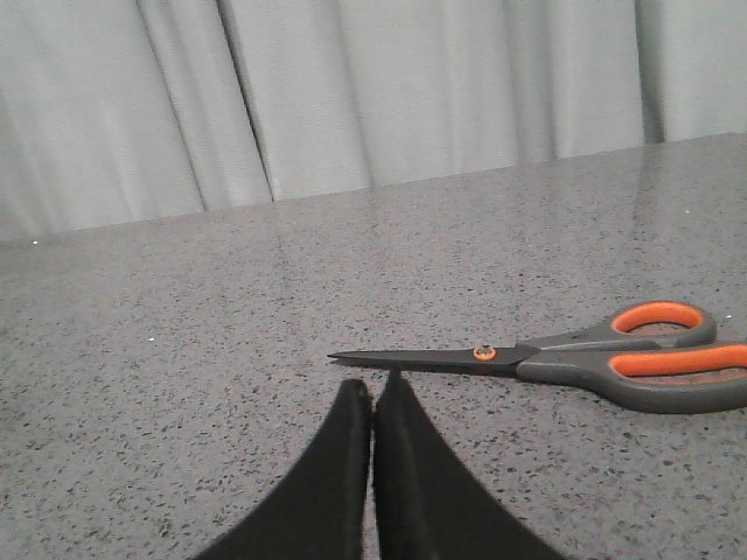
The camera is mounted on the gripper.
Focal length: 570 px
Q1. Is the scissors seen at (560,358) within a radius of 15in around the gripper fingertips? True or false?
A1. true

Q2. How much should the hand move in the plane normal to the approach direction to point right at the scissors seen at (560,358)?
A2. right: 3.4in, then down: 2.4in

